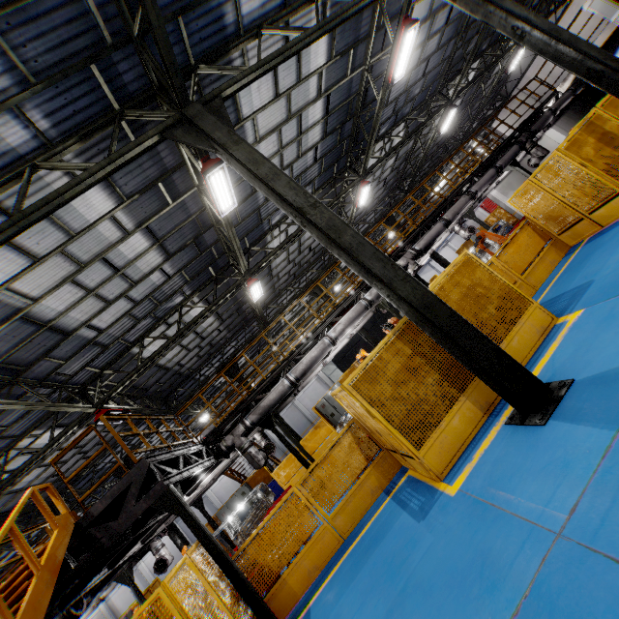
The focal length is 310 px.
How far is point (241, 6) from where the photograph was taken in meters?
6.67

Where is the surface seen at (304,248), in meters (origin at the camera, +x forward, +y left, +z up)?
(19.19, 0.33, 3.81)

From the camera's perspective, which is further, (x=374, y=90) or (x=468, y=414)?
(x=374, y=90)

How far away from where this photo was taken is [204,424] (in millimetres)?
32531

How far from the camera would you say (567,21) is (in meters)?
22.6

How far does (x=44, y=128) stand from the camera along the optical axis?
559cm

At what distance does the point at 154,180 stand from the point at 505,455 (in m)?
9.37

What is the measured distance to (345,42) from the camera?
9.72 meters

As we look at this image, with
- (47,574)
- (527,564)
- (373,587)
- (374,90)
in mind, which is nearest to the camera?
(527,564)

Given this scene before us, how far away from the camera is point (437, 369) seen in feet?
19.0

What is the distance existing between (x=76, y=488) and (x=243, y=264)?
1804 cm

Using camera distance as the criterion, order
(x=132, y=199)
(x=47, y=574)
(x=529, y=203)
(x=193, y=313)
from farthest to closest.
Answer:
1. (x=193, y=313)
2. (x=529, y=203)
3. (x=132, y=199)
4. (x=47, y=574)

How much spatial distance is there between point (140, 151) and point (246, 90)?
153 inches

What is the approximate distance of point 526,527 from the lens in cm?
315

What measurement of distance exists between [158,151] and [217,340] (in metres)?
13.0

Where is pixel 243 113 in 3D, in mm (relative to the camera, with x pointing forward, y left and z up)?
(8664, 1855, 5483)

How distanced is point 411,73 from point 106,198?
14.1 metres

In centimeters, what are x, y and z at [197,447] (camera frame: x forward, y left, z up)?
(965, 348, -430)

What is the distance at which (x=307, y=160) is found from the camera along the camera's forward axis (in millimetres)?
12672

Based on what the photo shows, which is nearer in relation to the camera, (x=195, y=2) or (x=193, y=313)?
(x=195, y=2)

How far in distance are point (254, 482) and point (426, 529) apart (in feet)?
53.4

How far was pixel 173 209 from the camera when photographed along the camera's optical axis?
30.1 ft
